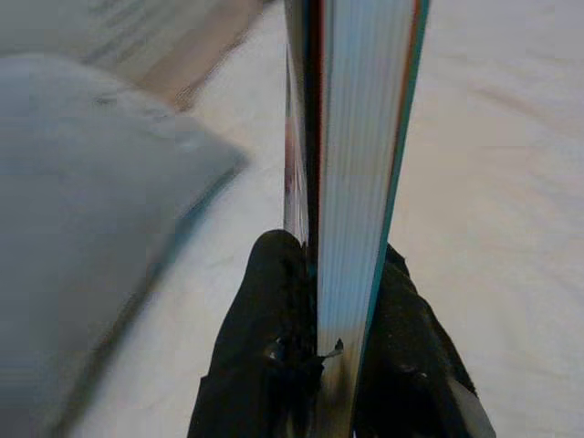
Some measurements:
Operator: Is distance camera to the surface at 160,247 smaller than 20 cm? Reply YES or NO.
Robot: NO.
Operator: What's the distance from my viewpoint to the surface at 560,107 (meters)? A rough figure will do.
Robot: 0.42 m.
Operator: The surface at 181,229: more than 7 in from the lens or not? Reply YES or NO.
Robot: YES.
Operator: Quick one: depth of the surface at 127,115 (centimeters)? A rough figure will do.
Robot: 34 cm.
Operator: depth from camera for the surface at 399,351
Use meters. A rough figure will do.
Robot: 0.06 m.
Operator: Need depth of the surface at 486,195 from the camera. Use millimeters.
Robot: 347 mm.
